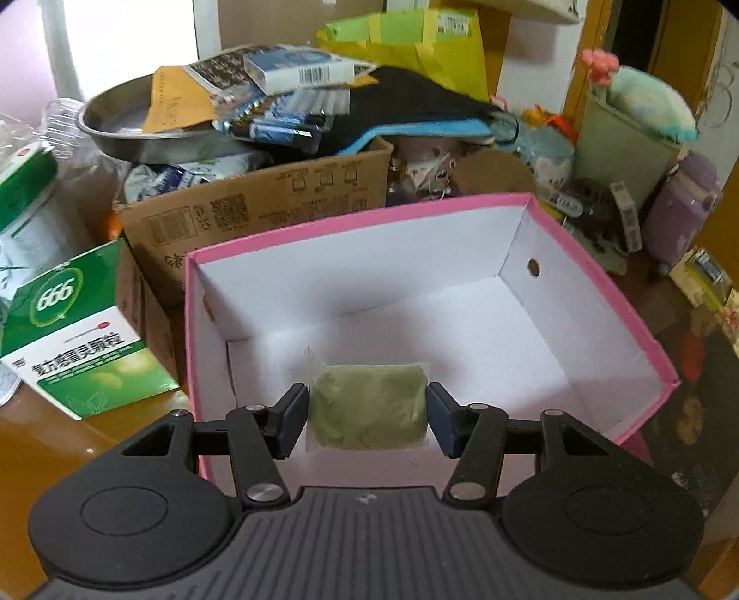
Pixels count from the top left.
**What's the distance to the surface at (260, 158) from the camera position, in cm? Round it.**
29 cm

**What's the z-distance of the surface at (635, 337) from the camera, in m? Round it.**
0.19 m

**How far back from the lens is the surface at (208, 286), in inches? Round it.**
9 in

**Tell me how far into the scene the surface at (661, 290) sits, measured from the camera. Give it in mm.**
356 mm

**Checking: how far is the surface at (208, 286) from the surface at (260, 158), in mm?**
140 mm

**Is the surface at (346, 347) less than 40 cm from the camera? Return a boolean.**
True

